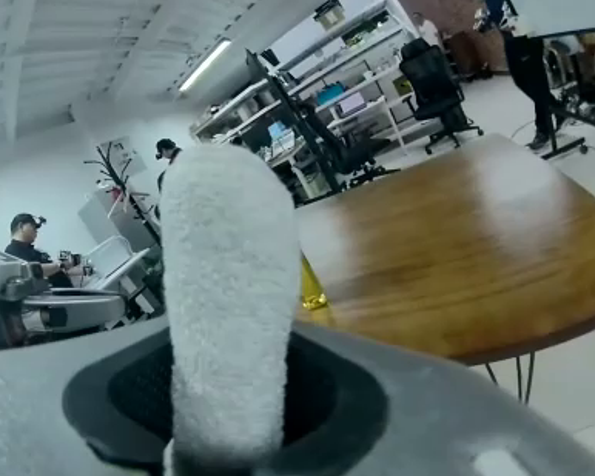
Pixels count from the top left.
What's the distance to the yellow bottle at 312,287 from the camera position? Use cm. No need to be exact.
Answer:
41 centimetres
Guess how far the white fluffy cloth at 225,281 is from the lens. Use cm. No need to be exact.
Answer:
5 centimetres
Report the depth value at the point at 412,241. Use cm. No need to be exact.
Answer:
44 centimetres
Does the camera see the point at 358,227 at a greater distance than the point at 190,124?
Answer:
no
Which object lies further away from the lens, the point at 131,3 or the point at 319,100?
Answer:
the point at 319,100
